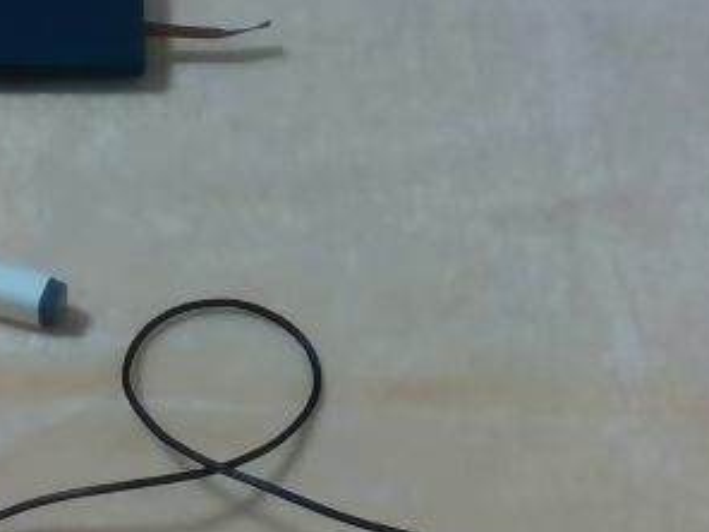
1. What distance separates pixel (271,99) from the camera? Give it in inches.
From the look of it, pixel (271,99) is 20.1 inches from the camera.
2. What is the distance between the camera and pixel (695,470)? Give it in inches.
Pixel (695,470) is at a depth of 16.9 inches.
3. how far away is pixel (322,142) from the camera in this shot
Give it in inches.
Pixel (322,142) is at a depth of 19.7 inches.
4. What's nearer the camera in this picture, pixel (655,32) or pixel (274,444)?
Comparing pixel (655,32) with pixel (274,444), the nearer to the camera is pixel (274,444).
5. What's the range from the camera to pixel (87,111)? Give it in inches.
The camera sees pixel (87,111) at a depth of 19.6 inches.
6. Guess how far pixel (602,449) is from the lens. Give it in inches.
From the lens, pixel (602,449) is about 17.0 inches away.
